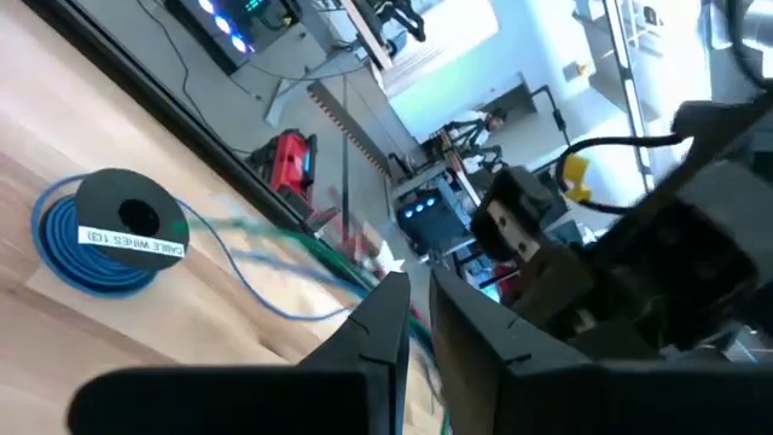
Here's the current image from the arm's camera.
In the pointing direction, the distance still to close between the jaws and the spool located at x=114, y=237 is 98 mm.
Laterally, the spool located at x=114, y=237 lies away from the gripper tips by 160 mm left.
